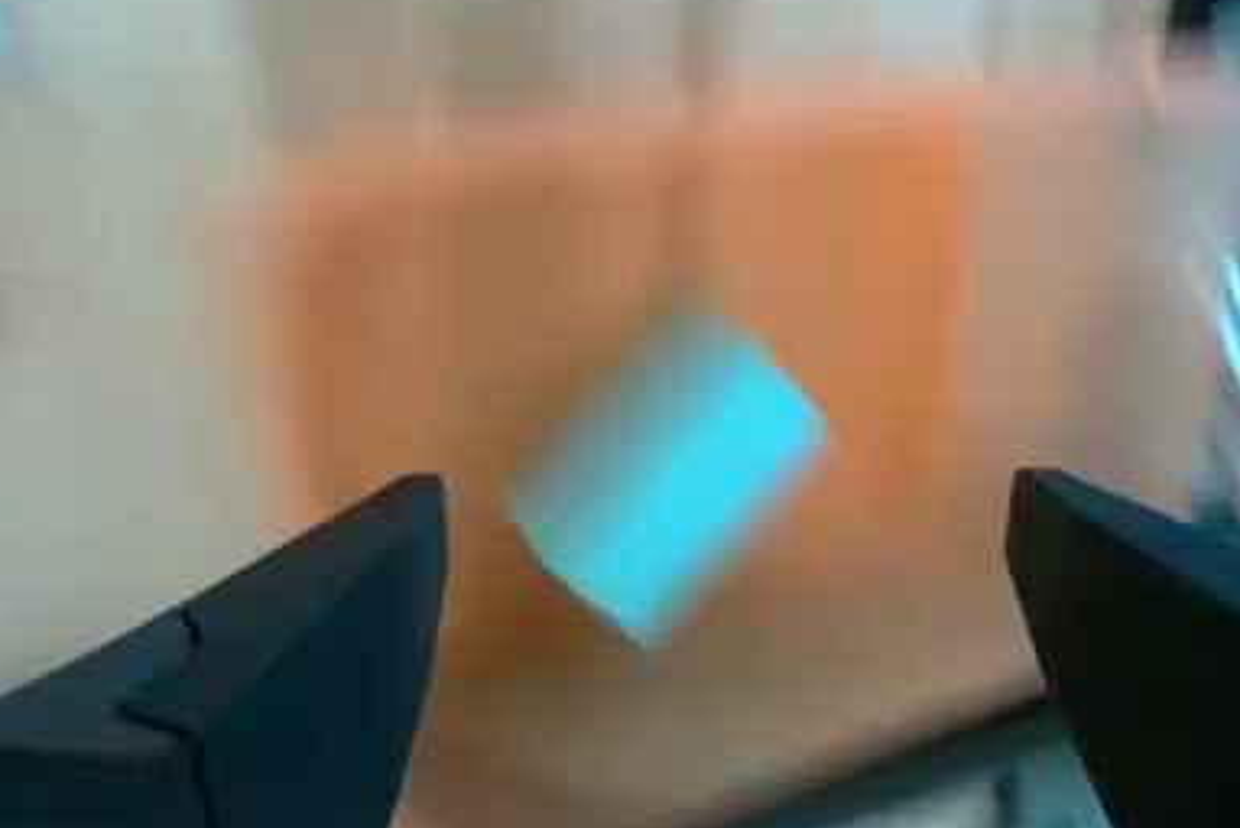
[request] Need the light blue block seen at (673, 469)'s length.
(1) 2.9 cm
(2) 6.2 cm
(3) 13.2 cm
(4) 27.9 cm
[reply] (2) 6.2 cm
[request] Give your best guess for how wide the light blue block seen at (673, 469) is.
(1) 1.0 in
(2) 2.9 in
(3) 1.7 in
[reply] (3) 1.7 in
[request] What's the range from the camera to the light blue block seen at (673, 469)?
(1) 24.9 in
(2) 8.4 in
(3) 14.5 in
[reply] (2) 8.4 in
